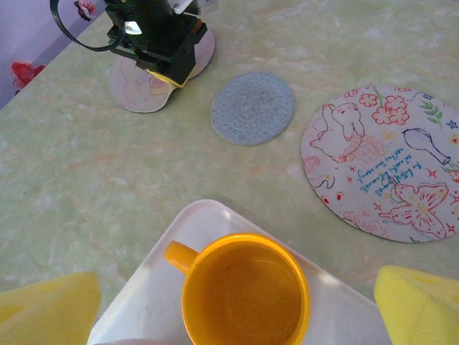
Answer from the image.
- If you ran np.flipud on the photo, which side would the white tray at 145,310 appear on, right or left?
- left
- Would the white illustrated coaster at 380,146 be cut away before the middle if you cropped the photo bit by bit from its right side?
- yes
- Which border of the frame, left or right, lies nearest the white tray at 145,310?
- left
